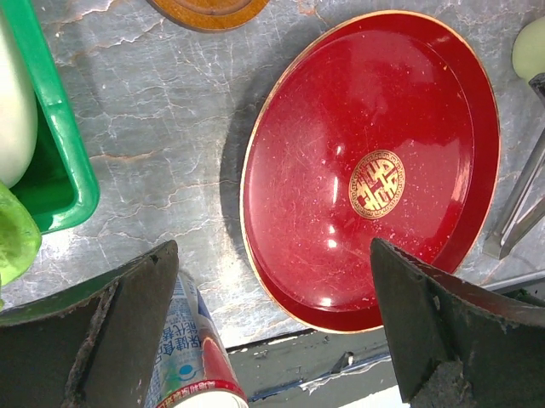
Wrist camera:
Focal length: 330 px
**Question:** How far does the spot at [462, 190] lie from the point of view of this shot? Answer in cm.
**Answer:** approx. 39.0 centimeters

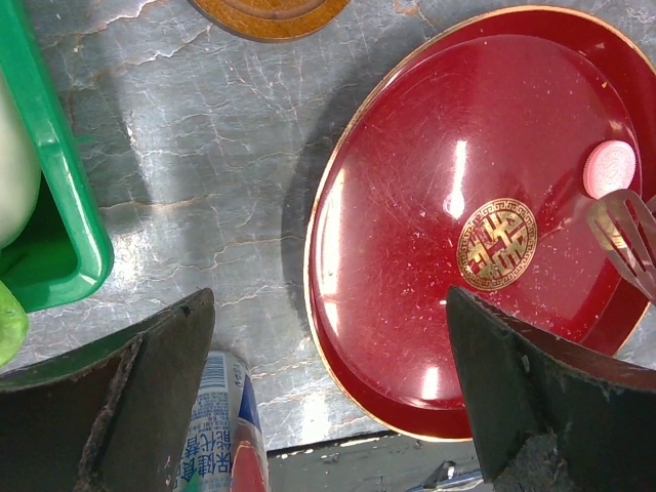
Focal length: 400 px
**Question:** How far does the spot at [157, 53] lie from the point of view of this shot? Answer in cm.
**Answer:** approx. 20.2 centimeters

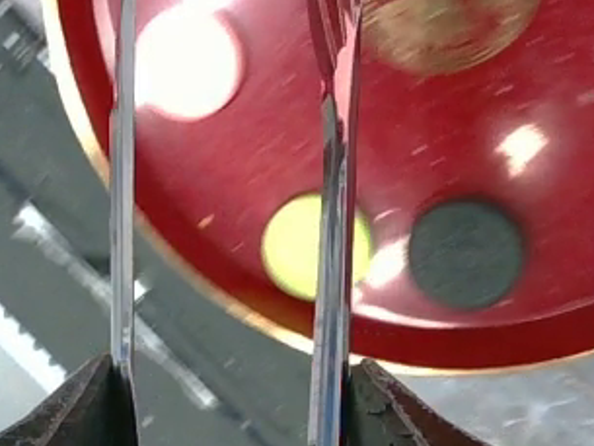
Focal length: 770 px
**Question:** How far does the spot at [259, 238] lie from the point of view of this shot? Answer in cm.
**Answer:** approx. 33.1 centimeters

